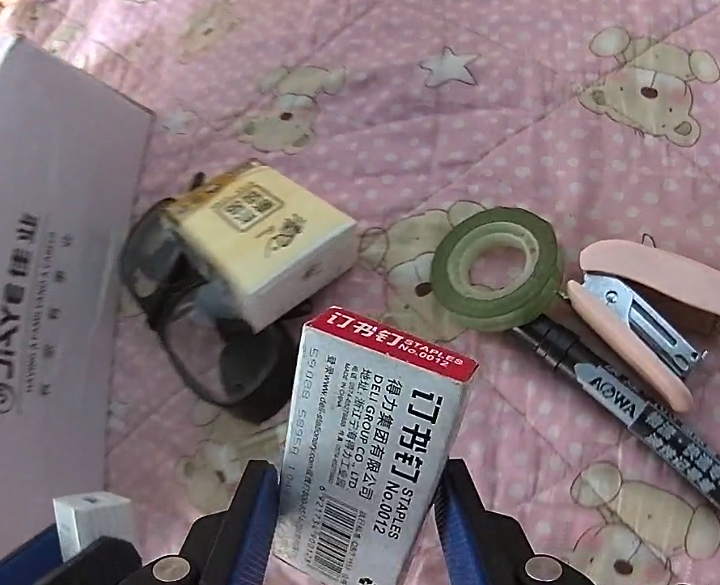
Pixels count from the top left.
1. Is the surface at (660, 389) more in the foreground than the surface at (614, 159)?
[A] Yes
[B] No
[A] Yes
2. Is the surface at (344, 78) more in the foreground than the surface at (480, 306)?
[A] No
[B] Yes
[A] No
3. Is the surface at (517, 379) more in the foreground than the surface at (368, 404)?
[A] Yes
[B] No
[B] No
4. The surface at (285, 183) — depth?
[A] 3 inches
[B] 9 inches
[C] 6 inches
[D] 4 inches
[B] 9 inches
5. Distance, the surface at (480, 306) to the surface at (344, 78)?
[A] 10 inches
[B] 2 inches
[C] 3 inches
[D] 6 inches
[D] 6 inches
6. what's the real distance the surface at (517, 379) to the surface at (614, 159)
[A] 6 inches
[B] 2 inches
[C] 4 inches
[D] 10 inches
[C] 4 inches
